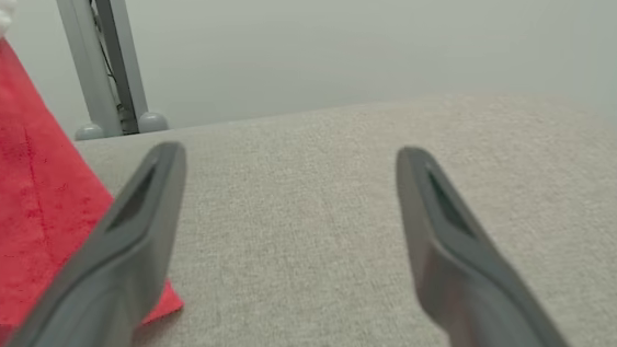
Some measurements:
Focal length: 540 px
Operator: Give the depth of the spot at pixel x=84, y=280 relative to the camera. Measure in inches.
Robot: 3.0 inches.
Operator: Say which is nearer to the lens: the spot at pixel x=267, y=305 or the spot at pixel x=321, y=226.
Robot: The spot at pixel x=267, y=305.
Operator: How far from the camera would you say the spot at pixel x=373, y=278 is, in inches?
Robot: 10.1 inches.
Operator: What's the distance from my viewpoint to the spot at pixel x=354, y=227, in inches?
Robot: 11.4 inches.
